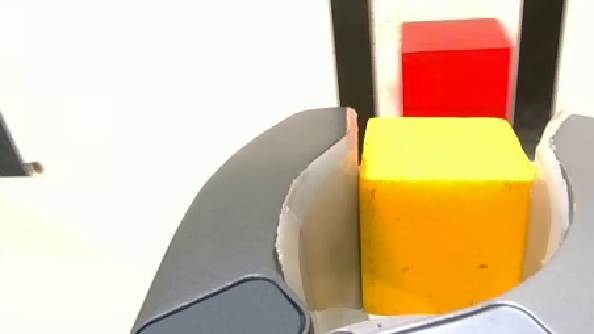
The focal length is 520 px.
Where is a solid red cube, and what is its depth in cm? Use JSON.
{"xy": [456, 61], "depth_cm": 18.4}
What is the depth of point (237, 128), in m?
0.249
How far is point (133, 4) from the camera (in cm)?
22.3
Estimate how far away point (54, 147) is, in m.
0.263
